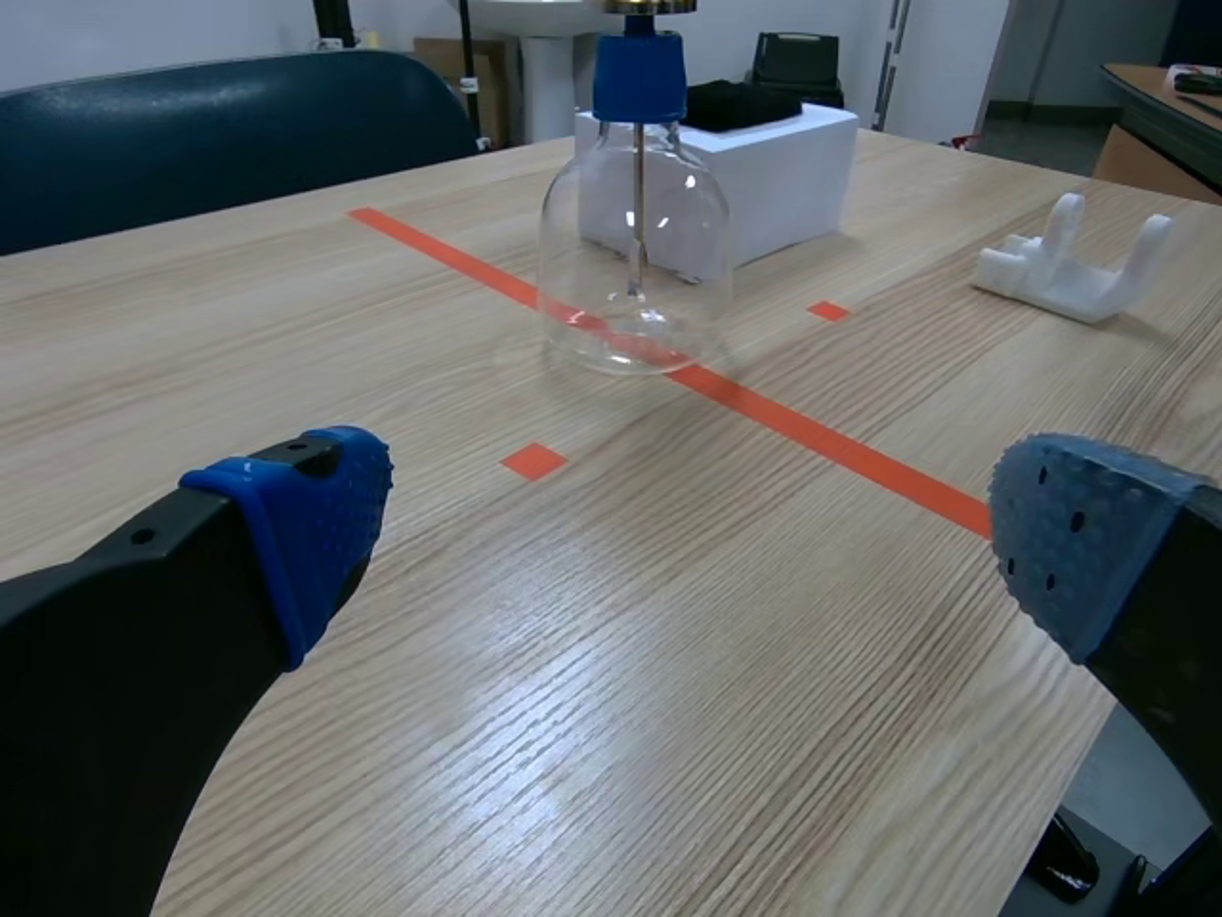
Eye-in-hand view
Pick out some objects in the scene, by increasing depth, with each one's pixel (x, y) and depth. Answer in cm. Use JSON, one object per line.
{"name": "clear glass bottle", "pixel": [634, 255], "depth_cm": 33.0}
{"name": "white plastic holder", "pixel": [1041, 272], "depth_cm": 43.8}
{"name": "black cloth", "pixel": [720, 106], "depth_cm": 46.5}
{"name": "white box", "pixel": [783, 184], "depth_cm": 46.9}
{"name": "black chair", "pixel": [115, 153], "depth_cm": 53.0}
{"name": "cardboard box", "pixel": [443, 56], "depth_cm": 231.0}

